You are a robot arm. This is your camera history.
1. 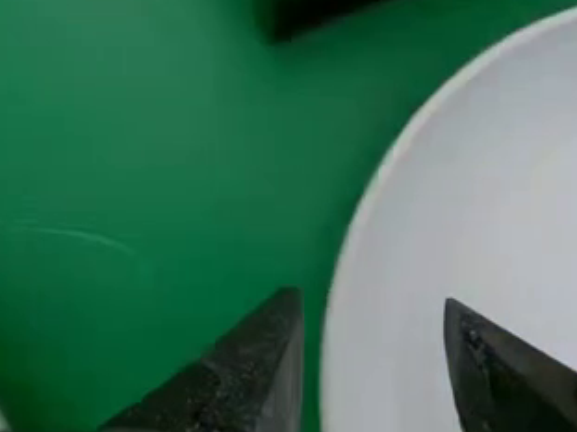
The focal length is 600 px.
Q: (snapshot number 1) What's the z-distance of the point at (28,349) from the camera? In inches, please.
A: ~6.0 inches
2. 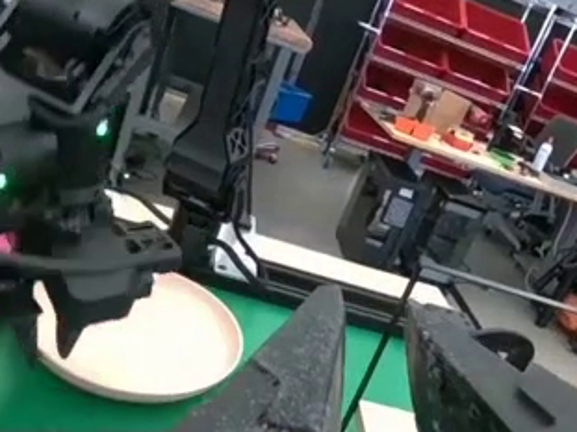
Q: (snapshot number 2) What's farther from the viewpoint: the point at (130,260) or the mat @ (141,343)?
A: The mat @ (141,343)
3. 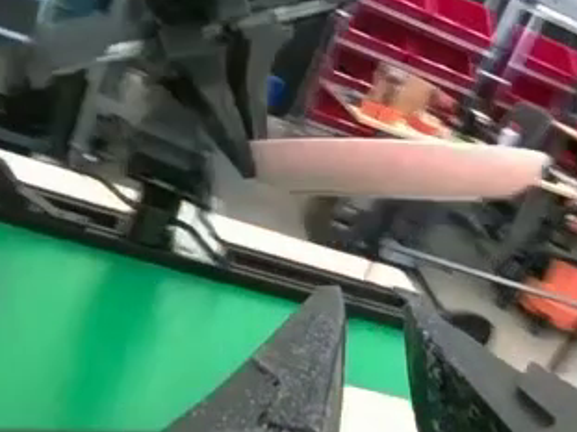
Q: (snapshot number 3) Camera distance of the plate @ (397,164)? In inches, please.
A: ~11.4 inches
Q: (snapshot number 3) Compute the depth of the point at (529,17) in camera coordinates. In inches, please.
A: ~161.8 inches
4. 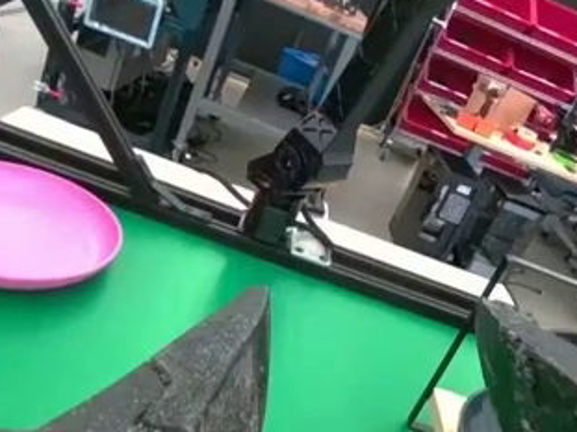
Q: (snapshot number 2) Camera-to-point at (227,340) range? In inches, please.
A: ~21.3 inches
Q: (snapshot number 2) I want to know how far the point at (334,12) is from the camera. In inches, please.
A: ~151.2 inches
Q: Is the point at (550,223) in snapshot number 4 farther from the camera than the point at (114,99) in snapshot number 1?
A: Yes
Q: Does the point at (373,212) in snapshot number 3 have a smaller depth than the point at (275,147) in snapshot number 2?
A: Yes
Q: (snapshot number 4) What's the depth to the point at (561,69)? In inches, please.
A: ~149.6 inches
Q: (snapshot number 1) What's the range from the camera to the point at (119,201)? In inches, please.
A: ~6.3 inches
